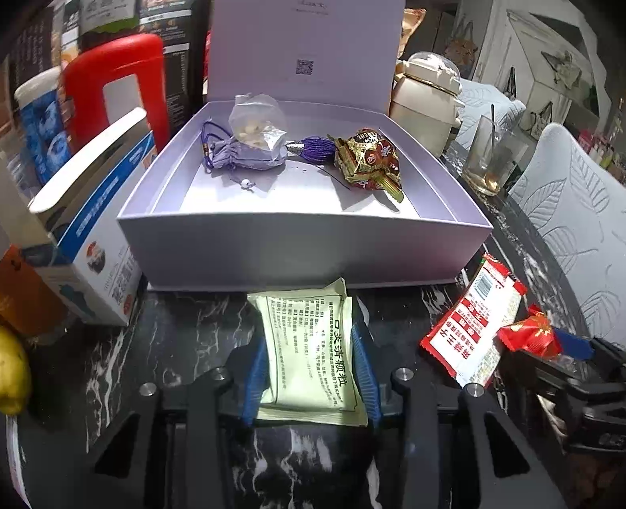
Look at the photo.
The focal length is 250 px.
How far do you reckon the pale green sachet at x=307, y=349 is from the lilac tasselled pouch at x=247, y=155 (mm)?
The real-world distance between the pale green sachet at x=307, y=349 and the lilac tasselled pouch at x=247, y=155 is approximately 177 mm.
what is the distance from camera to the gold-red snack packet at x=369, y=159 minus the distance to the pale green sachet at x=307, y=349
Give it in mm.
Measured from the camera, the gold-red snack packet at x=369, y=159 sits behind the pale green sachet at x=307, y=349 by 83 mm.
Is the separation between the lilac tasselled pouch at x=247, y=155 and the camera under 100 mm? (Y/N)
N.
